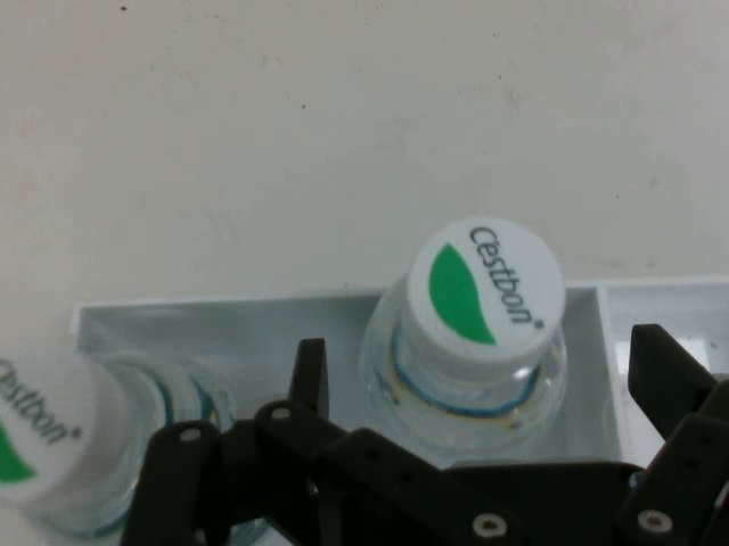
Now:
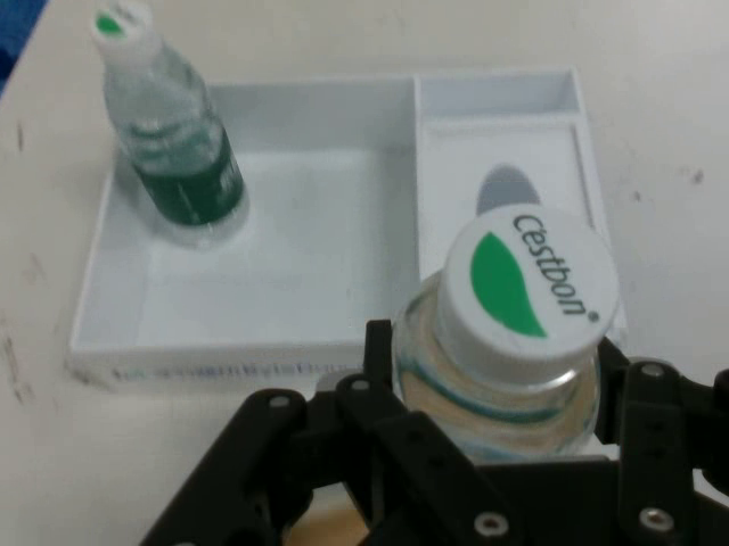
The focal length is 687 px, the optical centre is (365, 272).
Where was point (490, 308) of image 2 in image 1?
moved
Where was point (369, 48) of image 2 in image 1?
[462, 150]
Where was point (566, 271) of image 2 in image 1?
moved
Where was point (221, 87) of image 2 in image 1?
[245, 309]
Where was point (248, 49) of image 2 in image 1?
[272, 151]
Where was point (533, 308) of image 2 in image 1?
moved
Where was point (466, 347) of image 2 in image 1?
moved
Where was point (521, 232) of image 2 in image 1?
moved
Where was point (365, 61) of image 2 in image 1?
[456, 176]
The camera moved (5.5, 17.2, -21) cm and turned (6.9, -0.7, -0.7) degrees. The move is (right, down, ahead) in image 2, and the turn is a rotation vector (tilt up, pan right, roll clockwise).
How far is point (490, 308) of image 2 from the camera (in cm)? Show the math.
Match in image 1: it moved, so can't triangulate
Depth by eye: about 13.3 cm
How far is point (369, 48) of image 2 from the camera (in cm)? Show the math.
Match in image 1: (462, 150)
Lens distortion: small
With the camera's turn undone = (462, 150) rotated by (-6.9, 0.7, 0.7) degrees = (470, 235)
Parallax in y = 235 - 48 = 187 px
Pixels from centre = 235 - 272 = -37 px
Depth = (focal length * move down - pixels from centre * move ahead) / parallax = (687 * 17.2 - (-37) * (-21)) / 187 = (11816.4 - 777) / 187 = 11039.4 / 187 = 59.0 cm
